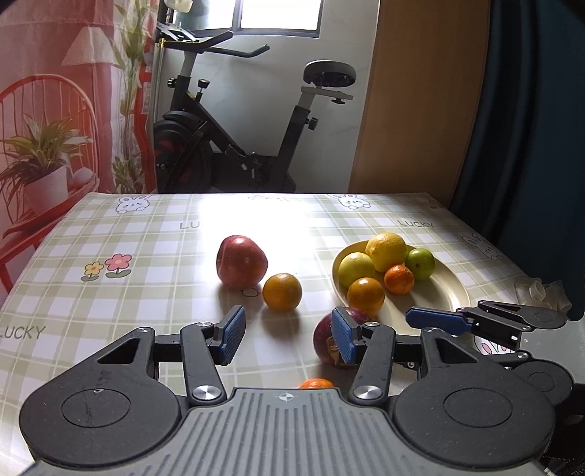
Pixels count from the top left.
<question>Estimate the true distance between the exercise bike at [210, 124] and pixel [366, 32].</question>
<answer>92.1 centimeters</answer>
<question>Measure pixel [110, 207] to pixel [476, 146], straight line.</question>
<answer>85.5 centimeters</answer>
<question>Estimate the distance that separates pixel [482, 378] and pixel [308, 292].</question>
<answer>26.4 centimeters</answer>
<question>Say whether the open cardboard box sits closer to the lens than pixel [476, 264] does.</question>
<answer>I can't see the open cardboard box here.</answer>
<question>Point to a wooden panel, then give the depth in centimetres.</question>
<answer>[421, 95], 55.1 centimeters</answer>
